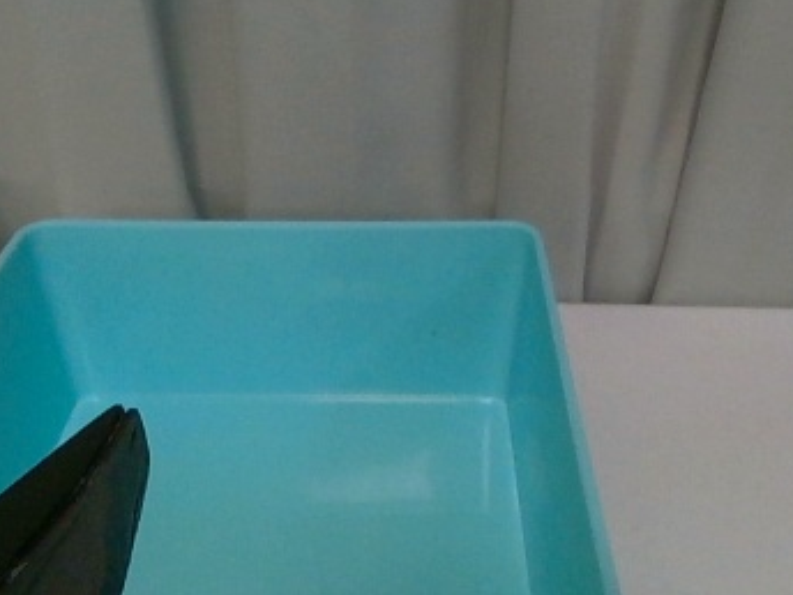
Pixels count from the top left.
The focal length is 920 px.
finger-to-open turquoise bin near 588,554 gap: 7.2 in
